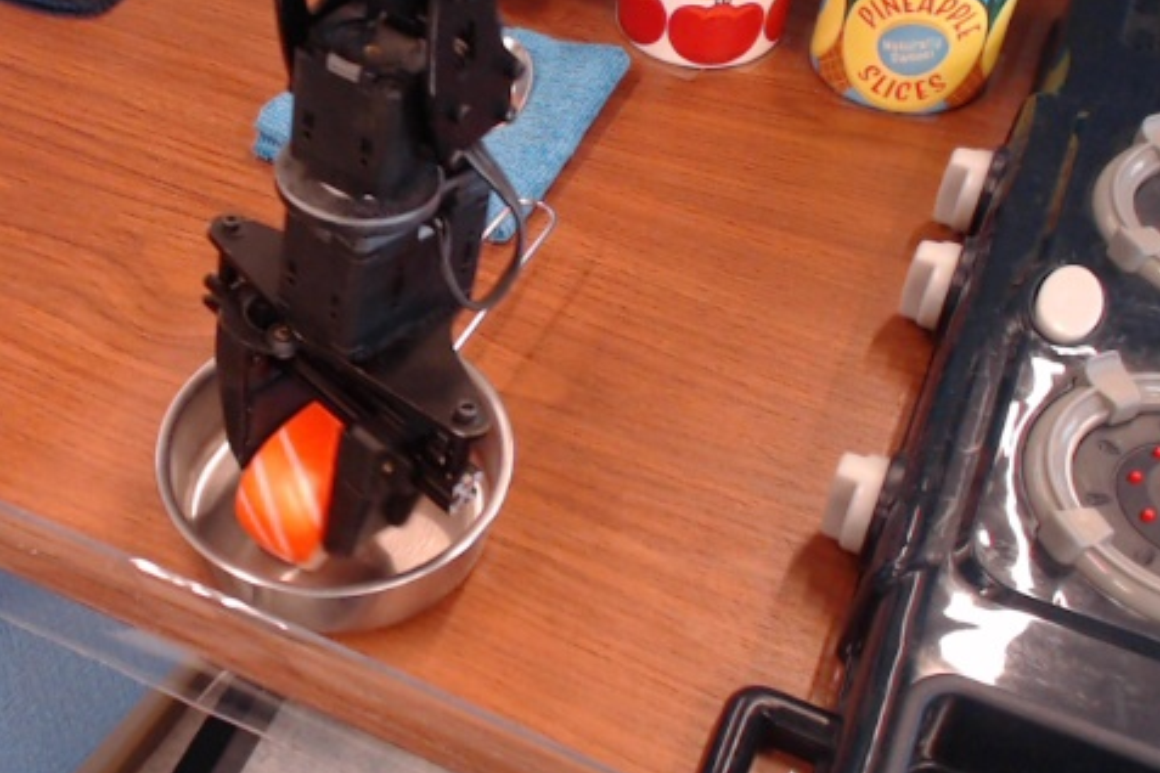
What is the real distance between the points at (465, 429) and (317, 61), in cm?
9.3
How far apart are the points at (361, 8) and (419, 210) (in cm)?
4.8
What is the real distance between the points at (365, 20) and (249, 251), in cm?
8.3
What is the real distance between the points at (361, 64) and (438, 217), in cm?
5.2
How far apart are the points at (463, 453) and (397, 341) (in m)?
0.034
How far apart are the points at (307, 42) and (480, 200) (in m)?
0.066
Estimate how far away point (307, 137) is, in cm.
33.7
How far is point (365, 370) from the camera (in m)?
0.362
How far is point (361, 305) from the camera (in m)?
0.355
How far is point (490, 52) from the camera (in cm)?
32.6
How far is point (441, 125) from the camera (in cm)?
32.2
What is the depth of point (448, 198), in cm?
35.6
